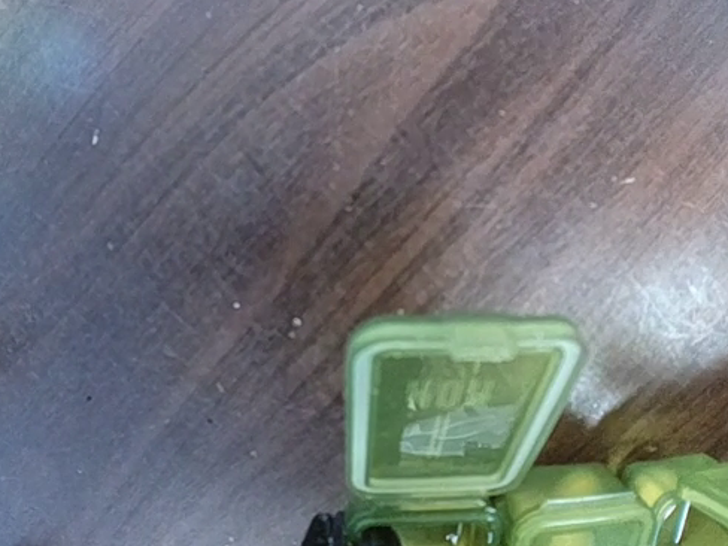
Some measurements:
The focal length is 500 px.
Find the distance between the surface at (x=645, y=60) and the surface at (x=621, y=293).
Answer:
Approximately 5.1 centimetres
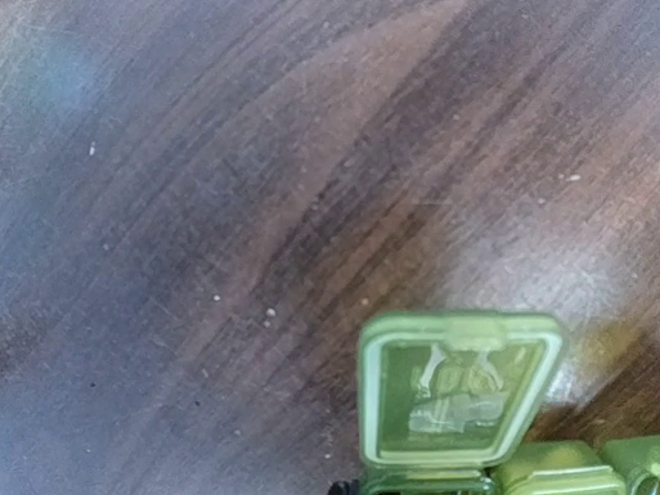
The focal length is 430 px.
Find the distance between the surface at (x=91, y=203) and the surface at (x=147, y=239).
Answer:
Approximately 2.3 centimetres
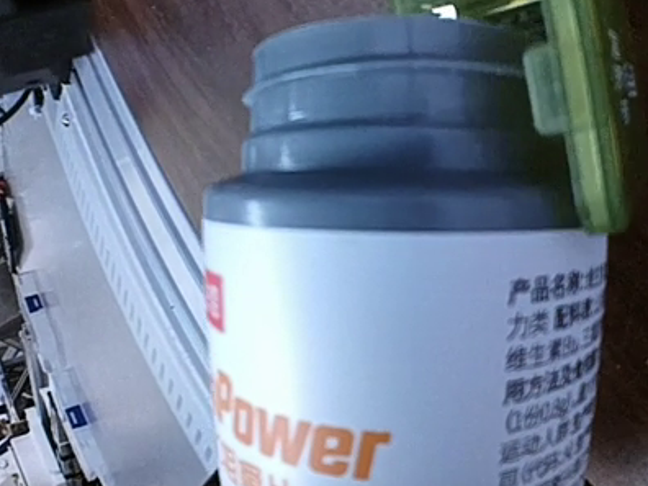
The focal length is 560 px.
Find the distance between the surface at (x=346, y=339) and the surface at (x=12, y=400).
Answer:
Approximately 357.0 centimetres
